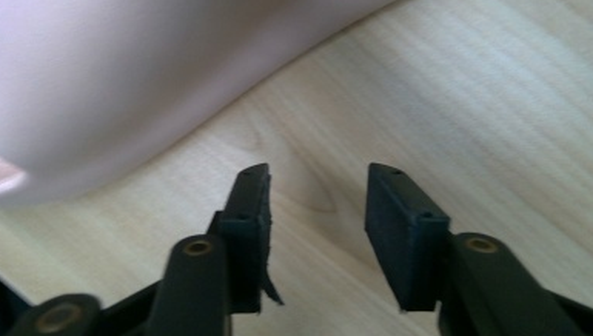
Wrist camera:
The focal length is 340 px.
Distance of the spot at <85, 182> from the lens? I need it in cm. Around 11.9 cm
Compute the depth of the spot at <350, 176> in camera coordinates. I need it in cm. Around 13.6 cm
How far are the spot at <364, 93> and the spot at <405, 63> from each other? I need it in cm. Around 1.9 cm
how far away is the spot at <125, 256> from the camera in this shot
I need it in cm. Around 14.3 cm
